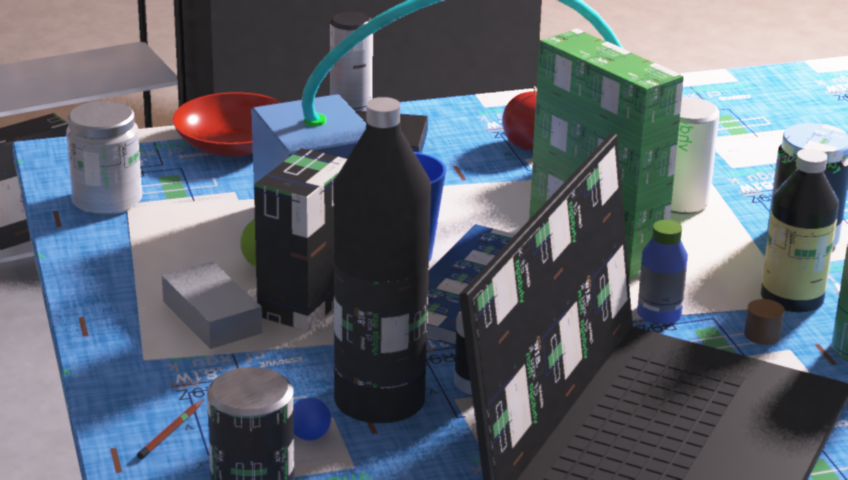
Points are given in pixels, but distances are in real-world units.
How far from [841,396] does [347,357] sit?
18.90 inches

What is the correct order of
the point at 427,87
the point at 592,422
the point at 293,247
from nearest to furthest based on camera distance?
the point at 592,422, the point at 293,247, the point at 427,87

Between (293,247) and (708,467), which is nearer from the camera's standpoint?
(708,467)

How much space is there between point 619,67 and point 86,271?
2.002 ft

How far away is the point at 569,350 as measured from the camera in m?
1.69

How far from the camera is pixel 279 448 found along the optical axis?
1551mm

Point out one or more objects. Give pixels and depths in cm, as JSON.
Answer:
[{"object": "can", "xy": [694, 156], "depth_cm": 204.2}, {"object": "pencil", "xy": [168, 430], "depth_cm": 167.1}]

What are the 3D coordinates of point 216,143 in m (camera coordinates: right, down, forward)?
(-0.247, -0.115, 2.139)

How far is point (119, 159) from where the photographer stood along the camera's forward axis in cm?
201.5

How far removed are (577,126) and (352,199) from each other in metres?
0.42

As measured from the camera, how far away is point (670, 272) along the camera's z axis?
6.029 ft

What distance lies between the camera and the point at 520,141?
2193mm

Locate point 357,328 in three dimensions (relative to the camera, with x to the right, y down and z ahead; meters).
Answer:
(-0.061, 0.081, 1.655)

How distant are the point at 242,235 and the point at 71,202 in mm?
260

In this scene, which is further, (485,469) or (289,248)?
(289,248)

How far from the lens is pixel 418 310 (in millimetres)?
1660

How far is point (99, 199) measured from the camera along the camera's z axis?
79.98 inches

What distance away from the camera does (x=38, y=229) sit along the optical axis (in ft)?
6.62
